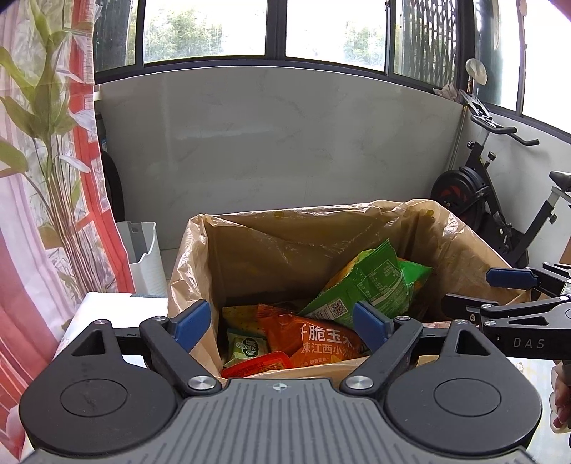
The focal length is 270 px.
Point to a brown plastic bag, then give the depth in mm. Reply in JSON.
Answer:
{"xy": [249, 250], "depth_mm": 291}

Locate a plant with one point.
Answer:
(53, 178)

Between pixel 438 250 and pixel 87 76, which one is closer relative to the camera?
pixel 438 250

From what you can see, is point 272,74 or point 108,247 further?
point 272,74

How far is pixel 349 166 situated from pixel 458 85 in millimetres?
1223

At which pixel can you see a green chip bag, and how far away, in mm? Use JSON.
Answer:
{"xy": [371, 285], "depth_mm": 240}

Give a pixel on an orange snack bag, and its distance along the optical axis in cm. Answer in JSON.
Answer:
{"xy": [314, 339], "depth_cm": 23.8}

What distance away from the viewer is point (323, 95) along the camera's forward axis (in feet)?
4.11

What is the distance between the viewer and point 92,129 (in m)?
0.50

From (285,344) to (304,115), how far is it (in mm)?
1289

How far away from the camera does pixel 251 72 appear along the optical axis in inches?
43.82

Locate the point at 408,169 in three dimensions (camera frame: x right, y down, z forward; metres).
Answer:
(0.862, -0.480, 1.611)

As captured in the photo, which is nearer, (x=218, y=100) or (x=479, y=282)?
(x=479, y=282)

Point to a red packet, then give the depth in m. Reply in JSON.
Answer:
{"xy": [257, 364], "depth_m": 0.201}

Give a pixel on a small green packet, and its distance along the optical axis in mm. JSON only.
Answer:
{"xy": [246, 348], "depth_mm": 257}

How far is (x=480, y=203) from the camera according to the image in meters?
1.24

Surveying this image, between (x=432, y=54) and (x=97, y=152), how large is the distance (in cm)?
217.8

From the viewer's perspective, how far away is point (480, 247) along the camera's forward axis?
9.17 inches

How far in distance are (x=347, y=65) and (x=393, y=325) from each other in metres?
1.66

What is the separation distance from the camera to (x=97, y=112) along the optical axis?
0.94m

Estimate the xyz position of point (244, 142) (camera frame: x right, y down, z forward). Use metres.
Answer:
(-0.185, -0.502, 1.288)

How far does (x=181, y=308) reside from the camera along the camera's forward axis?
152mm

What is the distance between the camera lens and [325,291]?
0.26m
